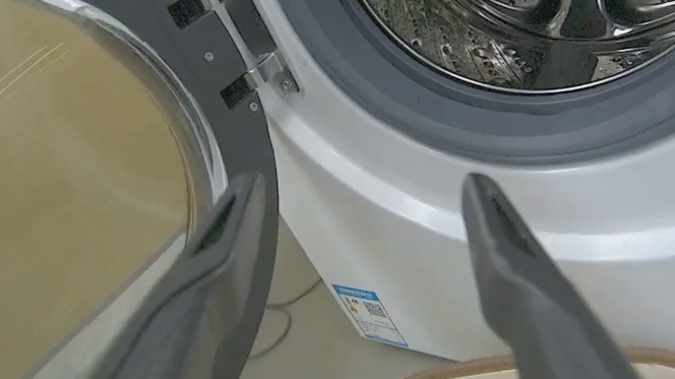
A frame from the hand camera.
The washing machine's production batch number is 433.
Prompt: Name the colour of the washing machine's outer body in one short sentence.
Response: The washing machine's outer body is white.

Prompt: Guess how far point column 415, row 219 is from the lens.
Response: 46.2 centimeters.

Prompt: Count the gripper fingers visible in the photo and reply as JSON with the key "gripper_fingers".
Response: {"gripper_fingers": 2}

Prompt: Work out how far point column 226, row 62 is from the camera's viewpoint.
Response: 40.2 centimeters.

Prompt: ok so the big white front-loading washing machine at column 670, row 205 and point column 275, row 331, which one is further away from the camera in this shot
Response: Point column 275, row 331.

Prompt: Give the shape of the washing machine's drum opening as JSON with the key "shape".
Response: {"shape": "round"}

Prompt: what is distance of point column 437, row 257 to the camera
Response: 47.8 centimeters.

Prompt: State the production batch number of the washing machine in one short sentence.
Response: The washing machine's production batch number is 433.

